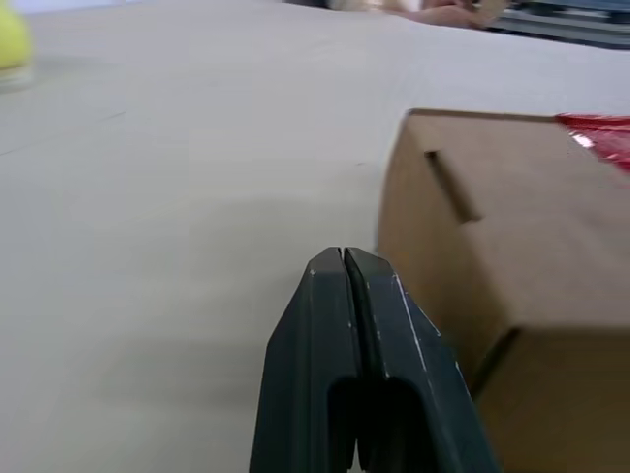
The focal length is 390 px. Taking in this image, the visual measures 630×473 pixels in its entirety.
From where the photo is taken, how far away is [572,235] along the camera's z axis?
0.084 metres

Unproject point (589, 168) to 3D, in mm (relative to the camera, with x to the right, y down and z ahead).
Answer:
(82, -20, 113)

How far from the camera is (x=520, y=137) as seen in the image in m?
0.129

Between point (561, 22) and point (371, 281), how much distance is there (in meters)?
1.149

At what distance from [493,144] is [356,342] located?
0.092 m

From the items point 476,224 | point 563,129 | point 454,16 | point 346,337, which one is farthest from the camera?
point 454,16

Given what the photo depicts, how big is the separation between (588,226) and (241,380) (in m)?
0.091

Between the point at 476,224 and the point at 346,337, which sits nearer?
the point at 346,337

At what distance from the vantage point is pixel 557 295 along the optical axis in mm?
69

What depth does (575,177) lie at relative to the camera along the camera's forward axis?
0.355 ft

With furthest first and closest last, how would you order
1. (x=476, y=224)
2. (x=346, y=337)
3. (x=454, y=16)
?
(x=454, y=16) > (x=476, y=224) > (x=346, y=337)

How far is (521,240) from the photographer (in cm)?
8.1

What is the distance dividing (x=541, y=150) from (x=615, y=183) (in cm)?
2.3

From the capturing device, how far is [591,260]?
7.7 centimetres

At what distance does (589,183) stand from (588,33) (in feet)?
3.627

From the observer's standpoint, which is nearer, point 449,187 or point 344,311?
point 344,311

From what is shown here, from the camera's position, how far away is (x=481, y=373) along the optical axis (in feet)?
0.231

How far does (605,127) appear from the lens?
0.467 ft

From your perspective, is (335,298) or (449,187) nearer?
(335,298)

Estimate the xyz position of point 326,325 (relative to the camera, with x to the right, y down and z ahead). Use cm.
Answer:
(0.2, 1.4, 6.3)

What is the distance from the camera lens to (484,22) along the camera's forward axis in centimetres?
79.2

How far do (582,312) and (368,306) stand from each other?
3.7 centimetres

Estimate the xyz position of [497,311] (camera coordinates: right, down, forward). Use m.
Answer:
(0.033, 0.013, 0.068)
